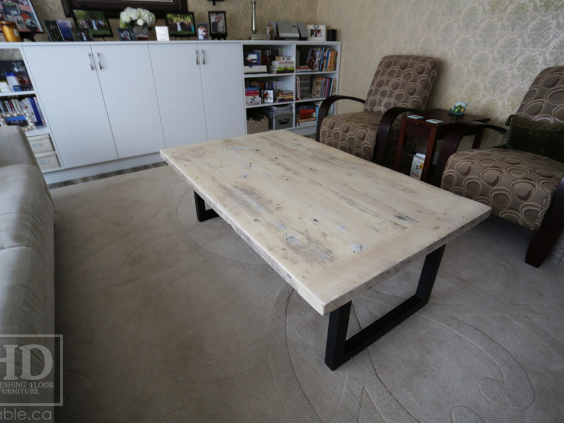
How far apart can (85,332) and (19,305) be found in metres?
0.45

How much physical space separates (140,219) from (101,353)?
1002 mm

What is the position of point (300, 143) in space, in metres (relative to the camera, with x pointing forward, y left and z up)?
(1.86, -0.12, 0.42)

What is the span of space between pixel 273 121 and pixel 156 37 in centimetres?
133

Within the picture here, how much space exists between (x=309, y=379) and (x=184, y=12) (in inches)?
125

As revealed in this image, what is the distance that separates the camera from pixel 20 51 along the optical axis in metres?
2.30

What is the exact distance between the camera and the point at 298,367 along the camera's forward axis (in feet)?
3.50

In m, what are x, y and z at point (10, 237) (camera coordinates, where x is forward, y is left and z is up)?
(1.05, 0.92, -0.09)

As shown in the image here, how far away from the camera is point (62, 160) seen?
8.20 feet

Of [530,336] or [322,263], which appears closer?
[322,263]

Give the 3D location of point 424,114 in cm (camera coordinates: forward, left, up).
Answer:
(231, -109, 75)

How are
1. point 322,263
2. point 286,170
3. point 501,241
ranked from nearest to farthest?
point 322,263 → point 286,170 → point 501,241

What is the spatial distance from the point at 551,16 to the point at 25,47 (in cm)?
348

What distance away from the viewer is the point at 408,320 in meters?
1.24

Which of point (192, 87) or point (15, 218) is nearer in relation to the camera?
point (15, 218)

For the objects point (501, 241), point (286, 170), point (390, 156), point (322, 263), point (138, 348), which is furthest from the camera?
point (390, 156)

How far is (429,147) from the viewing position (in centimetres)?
203

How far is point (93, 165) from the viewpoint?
105 inches

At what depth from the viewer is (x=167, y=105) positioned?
275 cm

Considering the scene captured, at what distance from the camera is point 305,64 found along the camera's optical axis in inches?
142

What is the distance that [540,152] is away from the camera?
171 centimetres

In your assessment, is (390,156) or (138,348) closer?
(138,348)

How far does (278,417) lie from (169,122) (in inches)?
102
